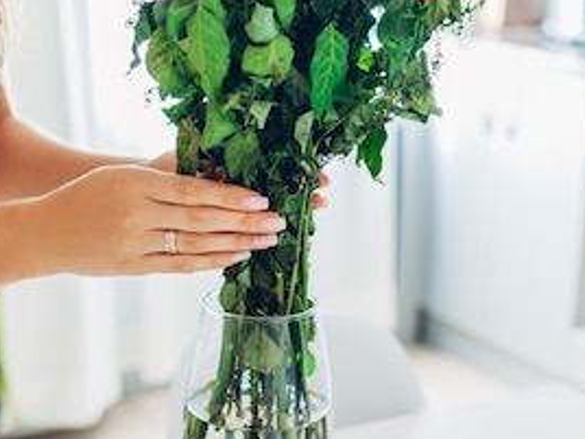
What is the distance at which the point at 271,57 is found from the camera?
71 cm

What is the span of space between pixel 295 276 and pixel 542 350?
7.82 feet

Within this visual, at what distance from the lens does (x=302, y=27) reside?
76 cm

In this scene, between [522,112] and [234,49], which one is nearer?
[234,49]

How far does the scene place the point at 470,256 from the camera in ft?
10.9

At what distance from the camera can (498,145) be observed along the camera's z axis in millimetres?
3160

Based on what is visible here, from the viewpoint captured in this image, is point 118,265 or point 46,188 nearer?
point 118,265

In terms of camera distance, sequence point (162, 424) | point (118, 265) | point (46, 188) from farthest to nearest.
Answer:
point (162, 424), point (46, 188), point (118, 265)

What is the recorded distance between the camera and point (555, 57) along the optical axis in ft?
9.56

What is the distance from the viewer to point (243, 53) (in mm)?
720

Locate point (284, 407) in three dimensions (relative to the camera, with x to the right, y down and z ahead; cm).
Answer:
(-1, 12, 81)

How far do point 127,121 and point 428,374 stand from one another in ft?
3.59

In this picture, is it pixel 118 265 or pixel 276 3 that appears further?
pixel 118 265

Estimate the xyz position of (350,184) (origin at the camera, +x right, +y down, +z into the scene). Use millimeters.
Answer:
(155, -94, 3299)

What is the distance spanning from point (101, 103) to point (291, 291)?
2.09 m

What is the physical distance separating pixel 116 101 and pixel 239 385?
2116mm

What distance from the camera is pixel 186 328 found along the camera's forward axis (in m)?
3.10

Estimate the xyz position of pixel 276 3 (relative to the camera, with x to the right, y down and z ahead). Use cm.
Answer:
(-1, -12, 71)

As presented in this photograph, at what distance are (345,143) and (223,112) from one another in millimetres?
87

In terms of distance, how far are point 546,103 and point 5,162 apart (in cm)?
197

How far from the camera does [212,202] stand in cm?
78

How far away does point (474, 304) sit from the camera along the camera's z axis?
3.31 metres

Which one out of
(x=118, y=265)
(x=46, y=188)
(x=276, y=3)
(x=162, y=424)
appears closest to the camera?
(x=276, y=3)
